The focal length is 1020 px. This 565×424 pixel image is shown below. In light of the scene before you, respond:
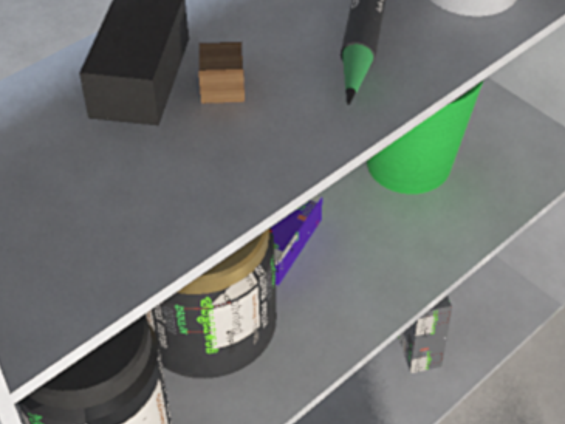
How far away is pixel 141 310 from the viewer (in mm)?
433

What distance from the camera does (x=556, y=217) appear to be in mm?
835

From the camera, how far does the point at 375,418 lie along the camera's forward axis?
0.824m

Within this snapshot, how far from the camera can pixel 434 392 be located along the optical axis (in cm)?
83.9

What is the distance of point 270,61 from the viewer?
532 millimetres

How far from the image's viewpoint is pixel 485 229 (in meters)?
0.703

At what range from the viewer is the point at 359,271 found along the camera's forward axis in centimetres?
68.1
